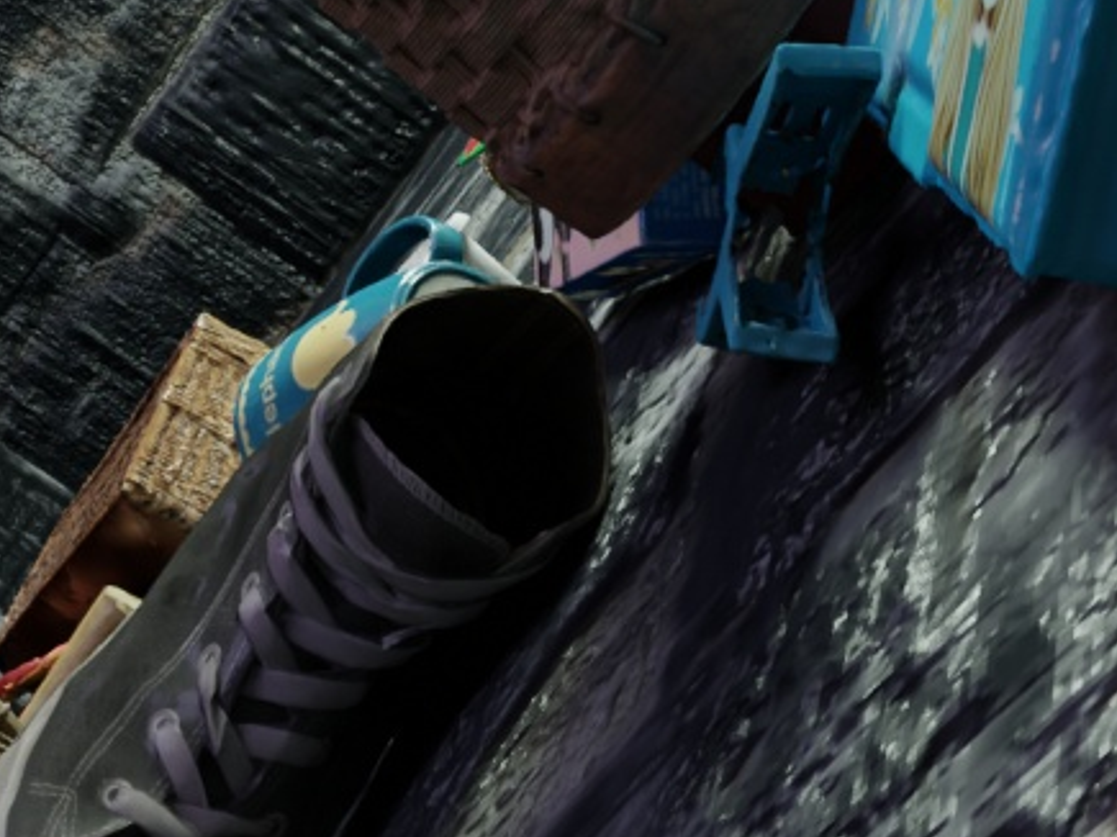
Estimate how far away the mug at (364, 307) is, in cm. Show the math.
Edges: (230, 424), (487, 251)
True span ~ 12.1 cm
Span in the image = sqrt((487 - 230)**2 + (424 - 251)**2) = 310 px
Focal length ~ 2360 px
Depth = focal length * true span / span in the image = 2360 * 12.1 / 310 = 92.1 cm
